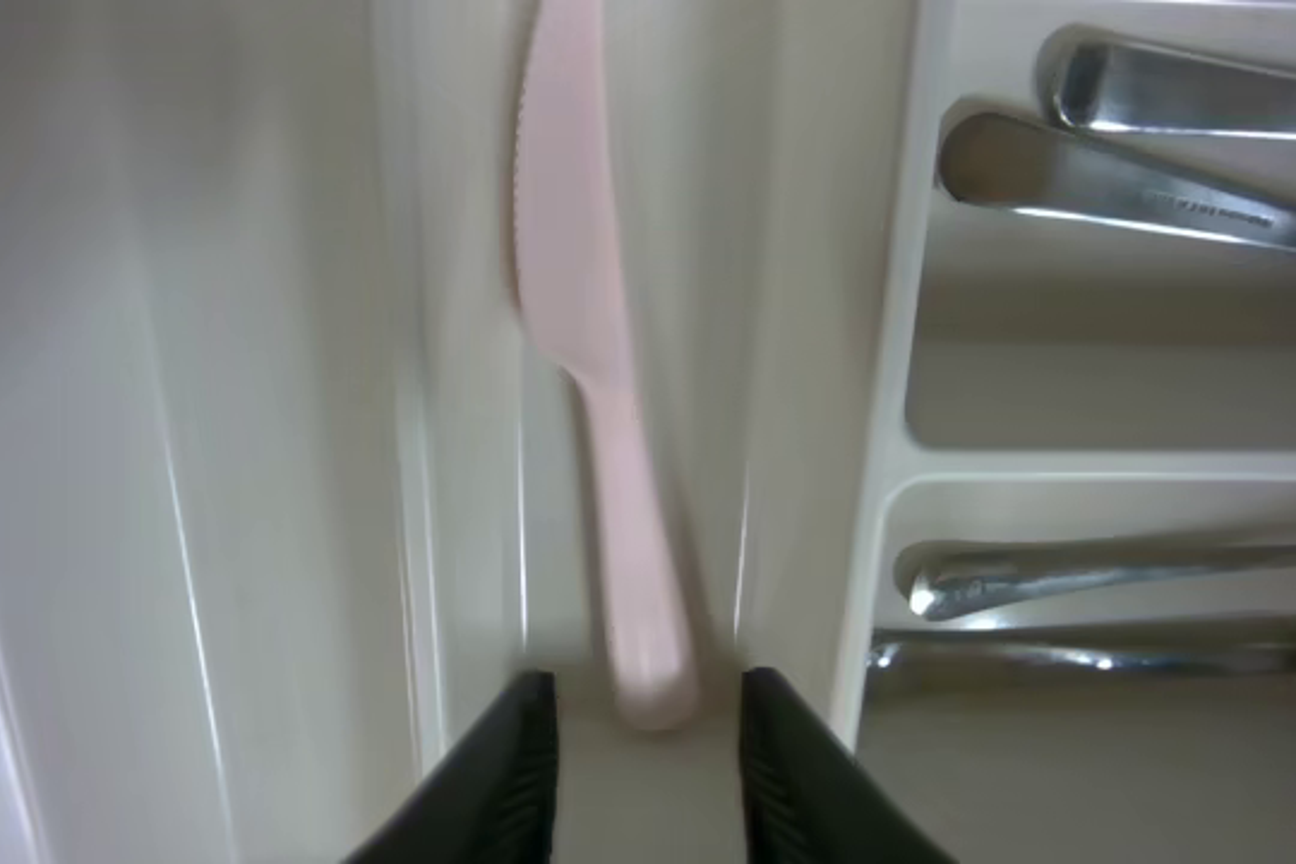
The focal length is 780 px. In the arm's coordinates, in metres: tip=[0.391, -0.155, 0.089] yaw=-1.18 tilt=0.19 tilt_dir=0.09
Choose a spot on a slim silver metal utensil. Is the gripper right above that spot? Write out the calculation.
Slim silver metal utensil: pixel (1129, 85)
Going straight down, the gripper lands at: (629, 470)
Gap right in the image ≈ 0.108 m
Gap up in the image ≈ 0.087 m
Image right, in the arm's axes = (cos(yaw), sin(yaw)) = (cos(-1.18), sin(-1.18)) = (0.381, -0.925)
Image up, in the arm's axes = (-sin(yaw), cos(yaw)) = (0.925, 0.381)
Move = gap right * image right + gap up * image up = 0.108 * (0.381, -0.925) + 0.087 * (0.925, 0.381) = (0.122, -0.067) m
New position = tip + move = (0.391, -0.155) + (0.122, -0.067) = (0.513, -0.222) m
Distance to move = sqrt(0.122^2 + (-0.067)^2) = 0.139 m
Lined up (within 0.02 m)? 0.139 >= 0.02, so no
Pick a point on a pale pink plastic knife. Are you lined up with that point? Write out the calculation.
Pale pink plastic knife: pixel (565, 193)
Going straight down, the gripper lands at: (629, 470)
Gap right in the image ≈ -0.013 m
Gap up in the image ≈ 0.063 m
Image right, in the arm's axes = (cos(yaw), sin(yaw)) = (cos(-1.18), sin(-1.18)) = (0.381, -0.925)
Image up, in the arm's axes = (-sin(yaw), cos(yaw)) = (0.925, 0.381)
Move = gap right * image right + gap up * image up = -0.013 * (0.381, -0.925) + 0.063 * (0.925, 0.381) = (0.053, 0.036) m
New position = tip + move = (0.391, -0.155) + (0.053, 0.036) = (0.444, -0.119) m
Distance to move = sqrt(0.053^2 + 0.036^2) = 0.064 m
Lined up (within 0.02 m)? 0.064 >= 0.02, so no
